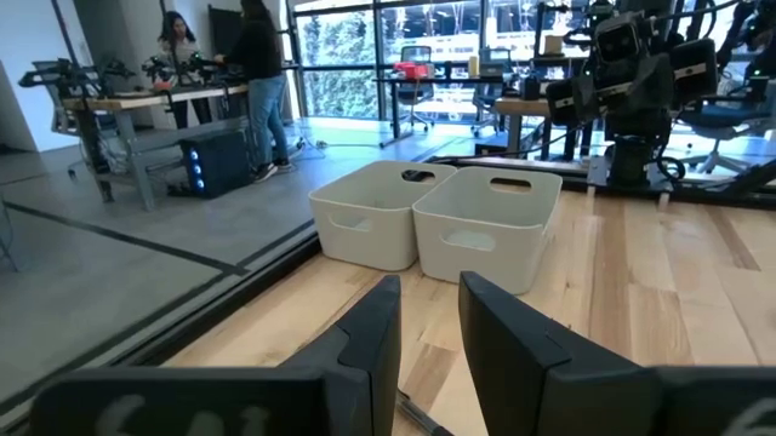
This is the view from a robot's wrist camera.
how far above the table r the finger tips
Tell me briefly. The tips are 183 mm up.
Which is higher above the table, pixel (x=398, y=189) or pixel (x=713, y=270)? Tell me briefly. It's pixel (x=398, y=189).
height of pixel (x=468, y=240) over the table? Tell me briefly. Its height is 51 mm.
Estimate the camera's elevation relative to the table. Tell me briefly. The camera is at 247 mm.
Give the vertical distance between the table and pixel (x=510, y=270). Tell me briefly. It's 32 mm up.
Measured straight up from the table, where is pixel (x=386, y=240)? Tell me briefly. Its height is 40 mm.
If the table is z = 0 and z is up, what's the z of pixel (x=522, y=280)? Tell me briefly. It's 21 mm up.
